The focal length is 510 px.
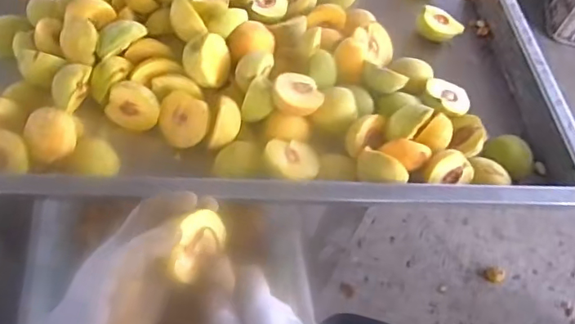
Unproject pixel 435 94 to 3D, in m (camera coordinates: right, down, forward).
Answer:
(0.180, -0.082, 0.631)

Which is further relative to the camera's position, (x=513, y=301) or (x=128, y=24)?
(x=513, y=301)

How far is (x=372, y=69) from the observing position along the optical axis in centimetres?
62.0

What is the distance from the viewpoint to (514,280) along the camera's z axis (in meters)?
0.988

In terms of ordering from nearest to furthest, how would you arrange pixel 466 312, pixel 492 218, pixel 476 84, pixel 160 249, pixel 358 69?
pixel 160 249
pixel 358 69
pixel 476 84
pixel 466 312
pixel 492 218

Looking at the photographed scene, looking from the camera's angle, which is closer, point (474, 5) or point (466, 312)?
point (474, 5)

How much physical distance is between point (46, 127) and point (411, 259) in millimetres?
712

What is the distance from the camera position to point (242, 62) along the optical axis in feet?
1.902

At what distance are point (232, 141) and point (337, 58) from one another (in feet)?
0.558

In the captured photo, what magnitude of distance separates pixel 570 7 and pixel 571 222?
1.910ft

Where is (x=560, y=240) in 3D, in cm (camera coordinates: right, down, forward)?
(54.4, 15.5, 106.2)

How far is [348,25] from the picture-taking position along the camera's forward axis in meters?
0.698

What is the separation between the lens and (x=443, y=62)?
0.813 m

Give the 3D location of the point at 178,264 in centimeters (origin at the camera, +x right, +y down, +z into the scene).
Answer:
(-8.6, 8.1, 40.0)

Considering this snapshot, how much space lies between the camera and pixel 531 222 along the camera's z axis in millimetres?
1075

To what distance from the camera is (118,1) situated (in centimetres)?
63.1

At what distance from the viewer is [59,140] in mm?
510

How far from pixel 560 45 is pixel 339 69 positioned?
1040mm

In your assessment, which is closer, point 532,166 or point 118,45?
point 118,45

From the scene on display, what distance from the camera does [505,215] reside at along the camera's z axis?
1060 millimetres

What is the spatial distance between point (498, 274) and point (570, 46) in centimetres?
74.6

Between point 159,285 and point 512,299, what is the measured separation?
0.785 m

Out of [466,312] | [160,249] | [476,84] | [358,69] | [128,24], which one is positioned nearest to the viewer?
[160,249]
